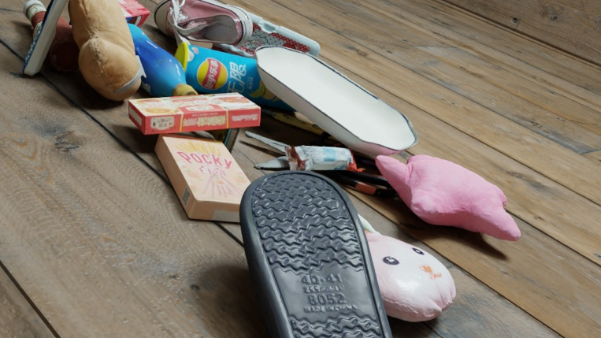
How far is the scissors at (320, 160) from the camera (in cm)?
97.5
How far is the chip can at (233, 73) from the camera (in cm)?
112.7
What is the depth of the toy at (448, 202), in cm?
93.4
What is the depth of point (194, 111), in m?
0.894
